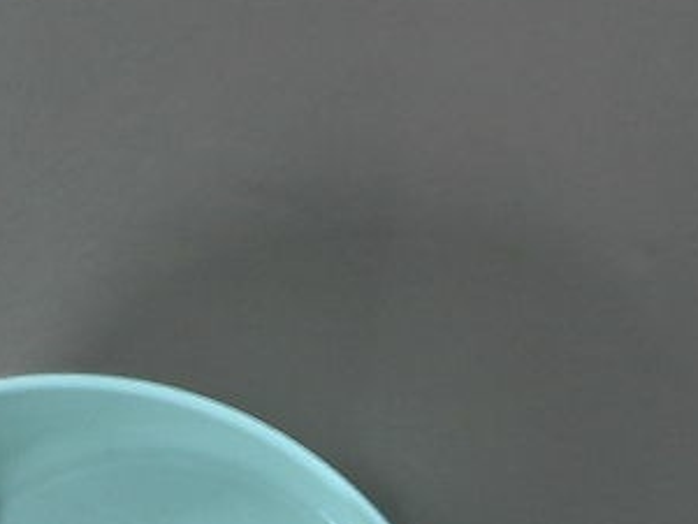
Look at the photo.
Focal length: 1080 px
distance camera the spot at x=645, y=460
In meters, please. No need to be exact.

0.17 m

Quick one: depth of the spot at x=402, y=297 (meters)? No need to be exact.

0.17 m

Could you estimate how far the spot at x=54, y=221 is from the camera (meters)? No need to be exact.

0.17 m

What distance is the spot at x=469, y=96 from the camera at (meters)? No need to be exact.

0.17 m

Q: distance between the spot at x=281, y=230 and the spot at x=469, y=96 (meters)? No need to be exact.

0.04 m

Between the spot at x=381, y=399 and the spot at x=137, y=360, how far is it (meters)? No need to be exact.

0.04 m

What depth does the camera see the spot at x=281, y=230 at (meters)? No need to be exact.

0.17 m

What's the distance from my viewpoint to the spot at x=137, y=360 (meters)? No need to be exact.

0.17 m

